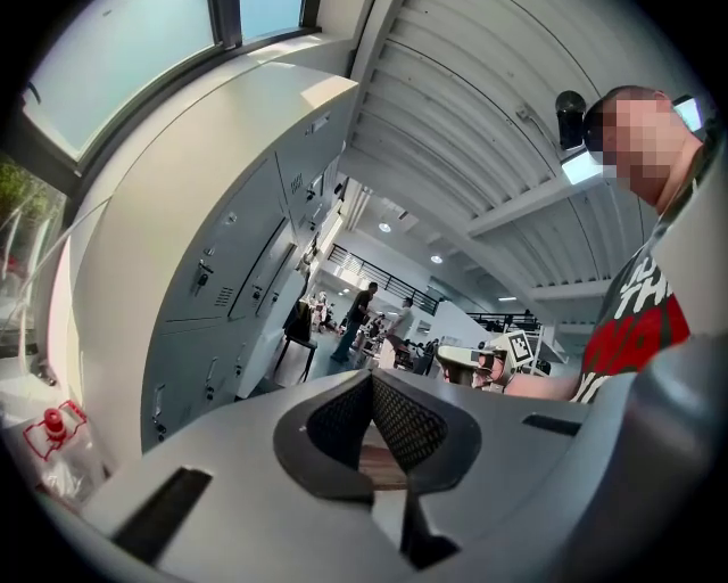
closest between the lockers at pixel (228, 295) and the surface at (445, 211) - the lockers at pixel (228, 295)
the surface at (416, 198) camera range - 185 cm
Euclidean distance the lockers at pixel (228, 295) to the surface at (224, 349) - 28 cm
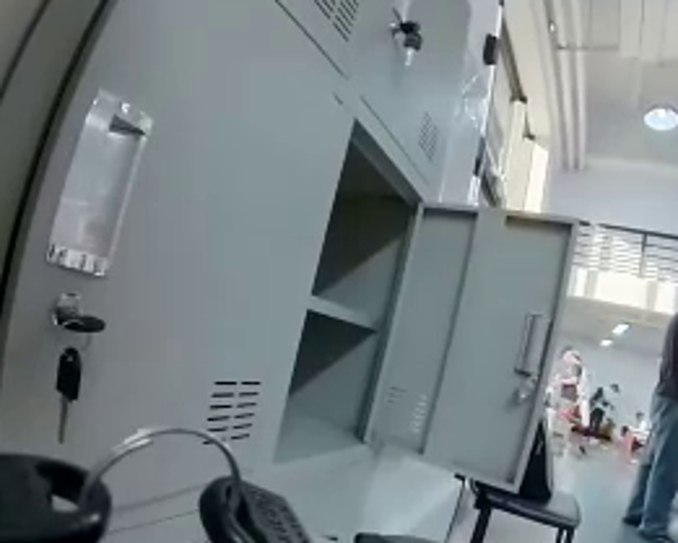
closest between the surface at (442, 175) and the surface at (89, 29) - the surface at (89, 29)
the surface at (162, 84) camera range - 25 cm
Euclidean distance the surface at (162, 84) to the surface at (9, 419) - 24 cm
